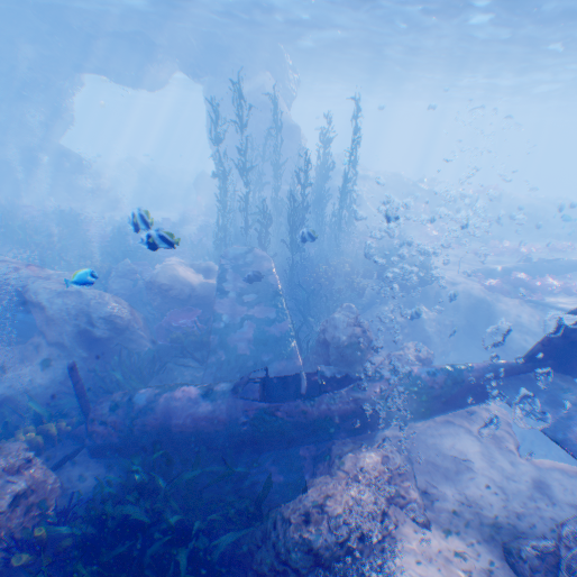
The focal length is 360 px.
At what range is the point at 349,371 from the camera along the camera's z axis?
717 centimetres

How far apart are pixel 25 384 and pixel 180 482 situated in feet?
19.8

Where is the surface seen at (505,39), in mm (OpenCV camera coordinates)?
(13116, -14984, 20845)

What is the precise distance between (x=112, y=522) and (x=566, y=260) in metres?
22.5

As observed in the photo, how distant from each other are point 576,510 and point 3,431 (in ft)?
35.4

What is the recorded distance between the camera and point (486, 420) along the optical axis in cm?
762

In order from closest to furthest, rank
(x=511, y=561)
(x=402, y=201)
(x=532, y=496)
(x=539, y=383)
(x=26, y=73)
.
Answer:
(x=511, y=561)
(x=532, y=496)
(x=539, y=383)
(x=26, y=73)
(x=402, y=201)

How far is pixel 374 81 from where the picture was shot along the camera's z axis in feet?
120

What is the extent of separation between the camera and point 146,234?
6.25m

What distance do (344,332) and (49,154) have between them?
2774 centimetres

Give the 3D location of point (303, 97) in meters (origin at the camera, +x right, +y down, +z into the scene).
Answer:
(2.31, -27.98, 51.80)

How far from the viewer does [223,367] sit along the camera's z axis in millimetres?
9459

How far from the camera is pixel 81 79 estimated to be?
26905mm

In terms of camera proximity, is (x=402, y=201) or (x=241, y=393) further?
(x=402, y=201)

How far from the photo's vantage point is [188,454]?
7.34 m

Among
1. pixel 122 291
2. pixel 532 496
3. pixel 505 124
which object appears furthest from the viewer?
pixel 505 124

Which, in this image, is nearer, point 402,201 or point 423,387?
point 423,387

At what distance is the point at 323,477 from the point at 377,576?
144 cm

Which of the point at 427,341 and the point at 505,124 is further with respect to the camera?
the point at 505,124

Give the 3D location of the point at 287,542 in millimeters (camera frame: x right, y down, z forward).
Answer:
(4, 3358, 4830)

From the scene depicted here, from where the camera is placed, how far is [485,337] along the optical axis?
51.3 feet

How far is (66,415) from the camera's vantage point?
8.72 metres

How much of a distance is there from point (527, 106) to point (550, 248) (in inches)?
1434
